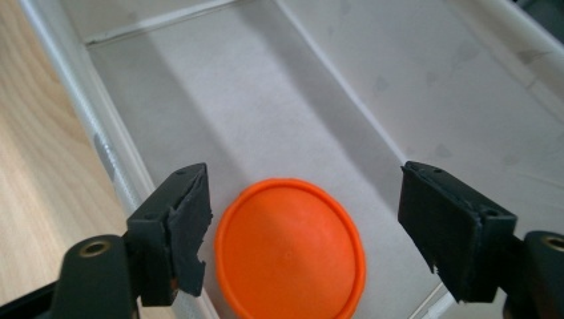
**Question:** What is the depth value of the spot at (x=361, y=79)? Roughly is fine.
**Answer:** 0.36 meters

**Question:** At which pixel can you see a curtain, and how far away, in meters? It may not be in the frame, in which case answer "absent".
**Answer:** absent

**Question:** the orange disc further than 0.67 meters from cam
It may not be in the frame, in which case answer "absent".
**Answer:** No

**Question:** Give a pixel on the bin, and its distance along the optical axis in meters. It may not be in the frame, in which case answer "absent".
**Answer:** (x=319, y=100), 0.37 meters

